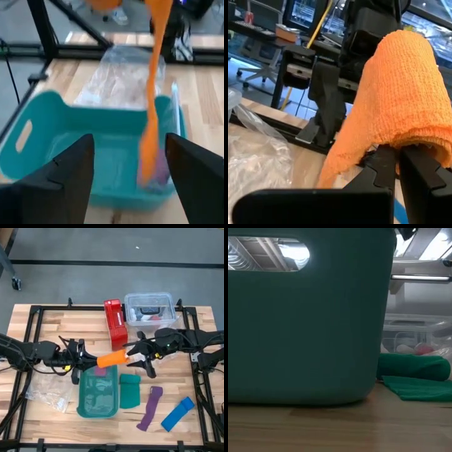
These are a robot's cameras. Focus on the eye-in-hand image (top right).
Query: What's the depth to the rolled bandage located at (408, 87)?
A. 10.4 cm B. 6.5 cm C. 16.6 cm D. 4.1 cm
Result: A
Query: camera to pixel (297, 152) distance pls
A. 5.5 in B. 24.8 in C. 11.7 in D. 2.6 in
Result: B
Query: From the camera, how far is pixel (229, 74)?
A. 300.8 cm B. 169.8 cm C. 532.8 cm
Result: A
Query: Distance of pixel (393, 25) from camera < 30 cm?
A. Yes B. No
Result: A
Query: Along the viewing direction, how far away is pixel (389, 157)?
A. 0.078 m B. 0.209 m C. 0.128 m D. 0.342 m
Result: A
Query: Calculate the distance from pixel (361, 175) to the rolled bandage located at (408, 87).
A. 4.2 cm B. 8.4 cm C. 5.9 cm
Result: C
